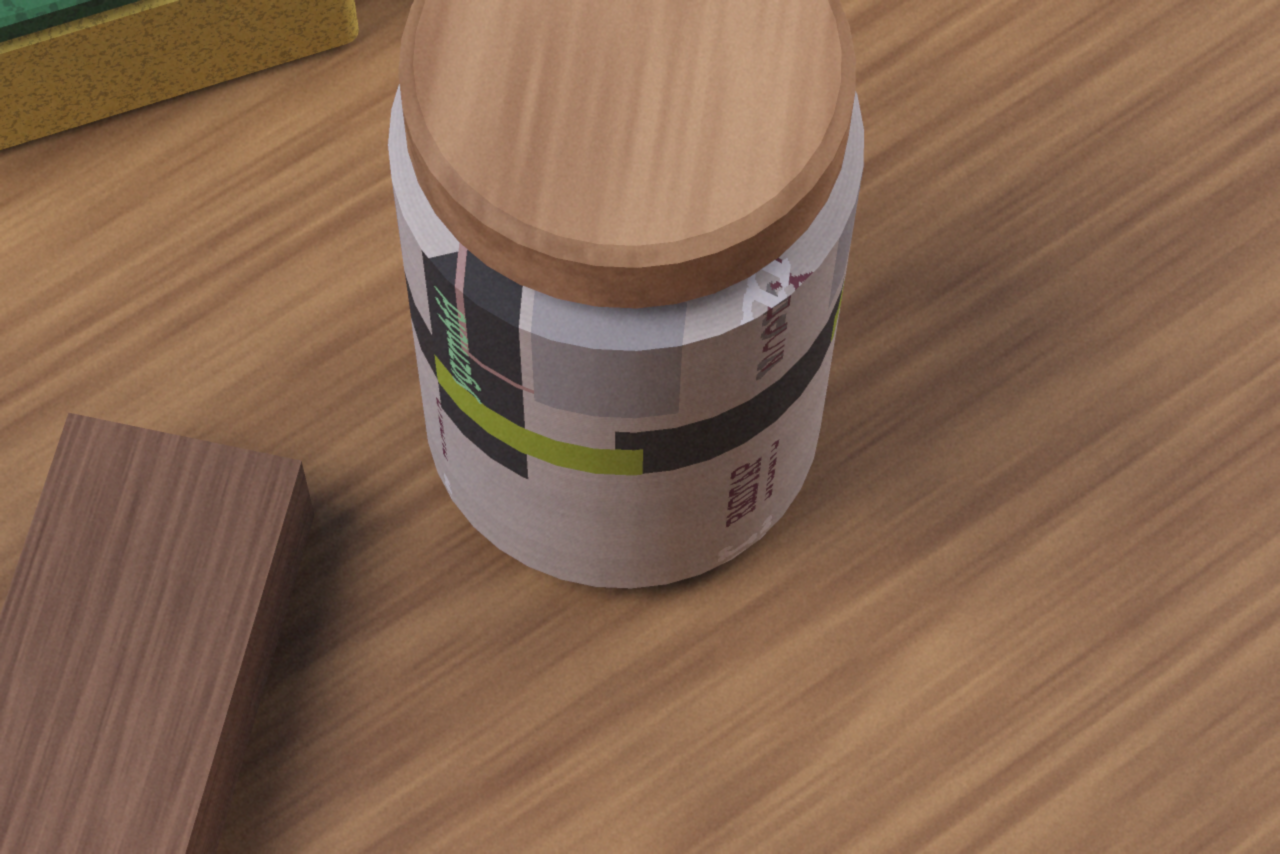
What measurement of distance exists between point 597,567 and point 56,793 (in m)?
0.088

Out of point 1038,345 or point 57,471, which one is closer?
point 57,471

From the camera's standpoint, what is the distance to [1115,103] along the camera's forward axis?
1.589 feet

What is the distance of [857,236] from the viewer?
47.3cm

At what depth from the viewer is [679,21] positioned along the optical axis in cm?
36.1

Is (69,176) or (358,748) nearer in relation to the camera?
(358,748)

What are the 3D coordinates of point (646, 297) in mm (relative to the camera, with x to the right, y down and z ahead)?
(1, -16, 356)

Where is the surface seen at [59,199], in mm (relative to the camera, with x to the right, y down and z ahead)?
(-98, -38, 474)

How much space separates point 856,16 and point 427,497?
0.383ft

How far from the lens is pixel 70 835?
1.331 ft

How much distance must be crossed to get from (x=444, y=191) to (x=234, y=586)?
94 millimetres

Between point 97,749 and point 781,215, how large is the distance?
0.445 ft

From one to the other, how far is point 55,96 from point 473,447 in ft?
0.355

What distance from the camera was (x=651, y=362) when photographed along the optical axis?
0.367 meters

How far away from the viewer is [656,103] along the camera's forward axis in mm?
356

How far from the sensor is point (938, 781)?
43.3 cm

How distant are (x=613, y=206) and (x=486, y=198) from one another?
0.016 m

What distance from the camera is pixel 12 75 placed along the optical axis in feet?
1.503

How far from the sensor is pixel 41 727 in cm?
41.3

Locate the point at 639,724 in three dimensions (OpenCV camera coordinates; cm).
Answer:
(0.0, 4.6, 43.6)
